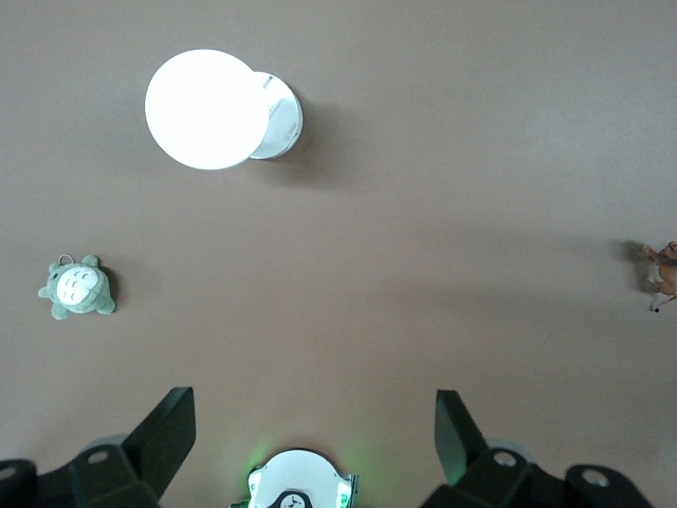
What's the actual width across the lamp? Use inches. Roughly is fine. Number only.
4
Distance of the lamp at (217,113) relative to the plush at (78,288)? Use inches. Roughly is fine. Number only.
16
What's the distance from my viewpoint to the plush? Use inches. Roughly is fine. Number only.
24
